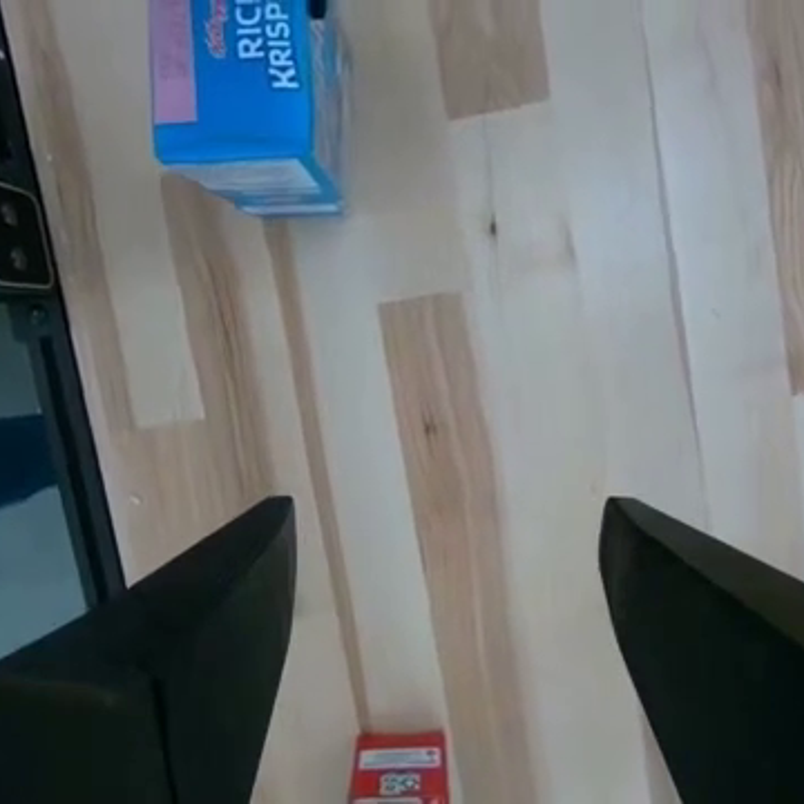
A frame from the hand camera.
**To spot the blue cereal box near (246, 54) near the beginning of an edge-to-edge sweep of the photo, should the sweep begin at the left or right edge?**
left

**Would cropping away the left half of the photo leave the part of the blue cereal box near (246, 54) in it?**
no

